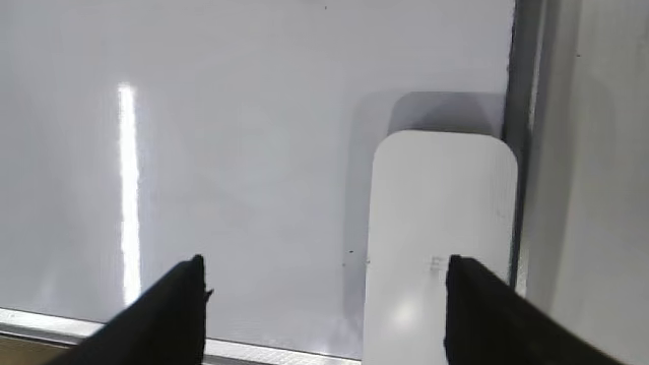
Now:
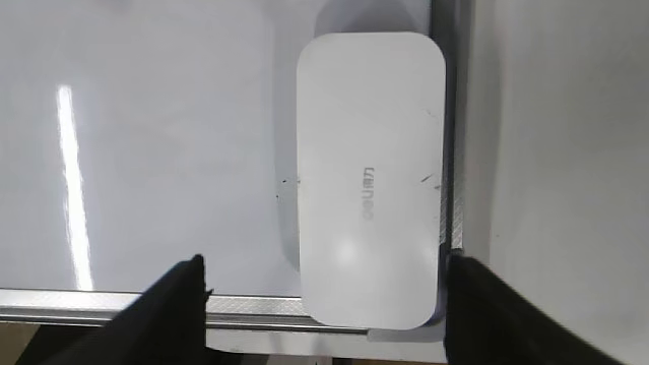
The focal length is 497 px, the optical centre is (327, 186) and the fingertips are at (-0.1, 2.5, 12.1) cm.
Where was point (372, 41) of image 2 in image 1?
[446, 141]
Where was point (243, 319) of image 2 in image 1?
out of view
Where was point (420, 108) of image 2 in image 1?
[489, 208]
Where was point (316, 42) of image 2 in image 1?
[393, 137]
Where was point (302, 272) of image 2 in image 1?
[365, 340]
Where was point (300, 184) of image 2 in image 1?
[369, 264]
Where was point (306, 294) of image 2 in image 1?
[366, 359]
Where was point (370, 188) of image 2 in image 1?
[436, 276]
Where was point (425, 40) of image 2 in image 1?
[498, 144]
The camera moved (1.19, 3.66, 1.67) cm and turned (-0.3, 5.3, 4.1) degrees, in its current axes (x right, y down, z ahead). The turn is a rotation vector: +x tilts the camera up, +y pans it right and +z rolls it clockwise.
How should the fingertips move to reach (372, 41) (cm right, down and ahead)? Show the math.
Match in image 1: (446, 141)
Lens distortion: small
Without the rotation = (446, 141) rotated by (0.3, -5.3, -4.1) degrees = (395, 133)
Parallax in y = 133 - 41 = 92 px
Pixels from centre = 133 - 186 = -53 px
Depth = (focal length * move down - pixels from centre * move ahead) / parallax = (497 * 3.66 - (-53) * 1.67) / 92 = (1819.02 - (-88.51)) / 92 = 1907.53 / 92 = 20.7 cm
Right of the camera = (x - centre x) * depth / focal length = (372 - 327) * 20.7 / 497 = 1.9 cm
Down from the camera = (y - centre y) * depth / focal length = (41 - 186) * 20.7 / 497 = -6.0 cm
From the fingertips = (right, down, depth) - fingertips = (1.9, -6.0, 20.7) - (-0.1, 2.5, 12.1) = (2.0, -8.5, 8.6) cm
Between the fingers? no
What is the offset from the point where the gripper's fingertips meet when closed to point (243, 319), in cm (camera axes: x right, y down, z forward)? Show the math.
Match in image 1: out of view, so can't triangulate
Depth ~ 26.7 cm
Right of the camera = (x - centre x) * depth / focal length = (243 - 327) * 26.7 / 497 = -4.5 cm
Down from the camera = (y - centre y) * depth / focal length = (319 - 186) * 26.7 / 497 = 7.1 cm
From the fingertips = (right, down, depth) - fingertips = (-4.5, 7.1, 26.7) - (-0.1, 2.5, 12.1) = (-4.4, 4.6, 14.6) cm
Between the fingers? no
